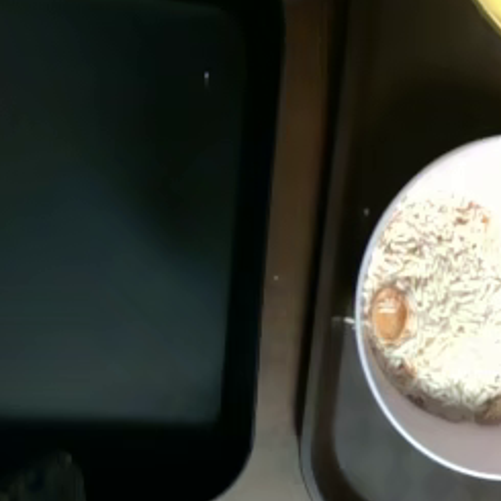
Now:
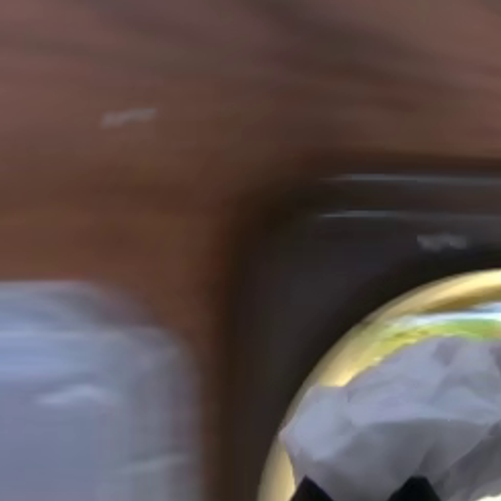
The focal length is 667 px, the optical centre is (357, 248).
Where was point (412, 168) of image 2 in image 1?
out of view
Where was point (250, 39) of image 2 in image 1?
out of view
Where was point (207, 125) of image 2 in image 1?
out of view
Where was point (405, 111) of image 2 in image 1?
out of view
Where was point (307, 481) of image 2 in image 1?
on the gripper
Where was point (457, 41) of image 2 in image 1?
out of view
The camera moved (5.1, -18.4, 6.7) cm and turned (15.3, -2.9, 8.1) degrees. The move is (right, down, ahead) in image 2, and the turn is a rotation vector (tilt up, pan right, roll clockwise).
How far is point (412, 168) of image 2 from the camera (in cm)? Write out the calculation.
In image 1: out of view, so can't triangulate
Estimated depth ≈ 27.1 cm
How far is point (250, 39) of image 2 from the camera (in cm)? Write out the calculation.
In image 1: out of view, so can't triangulate
Estimated depth ≈ 27.7 cm
